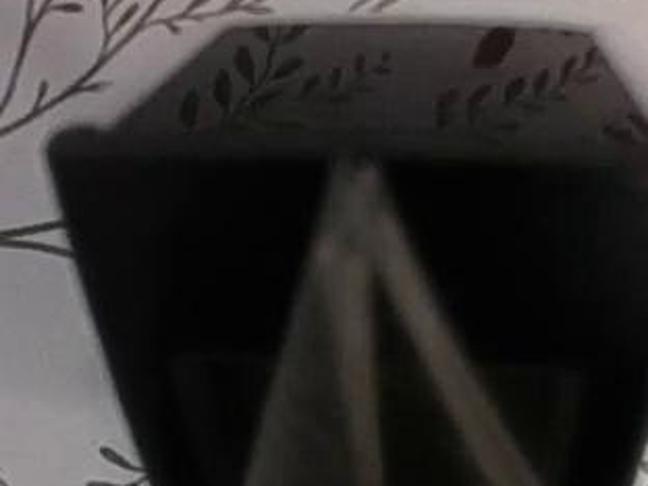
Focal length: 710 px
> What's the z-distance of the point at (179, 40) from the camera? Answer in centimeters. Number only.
11.6
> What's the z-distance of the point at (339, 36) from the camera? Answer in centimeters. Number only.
11.2
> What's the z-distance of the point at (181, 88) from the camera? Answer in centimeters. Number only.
11.6
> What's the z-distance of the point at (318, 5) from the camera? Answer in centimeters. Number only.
11.3
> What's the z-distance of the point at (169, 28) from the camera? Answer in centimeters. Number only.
11.6
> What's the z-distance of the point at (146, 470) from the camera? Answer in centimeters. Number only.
12.8
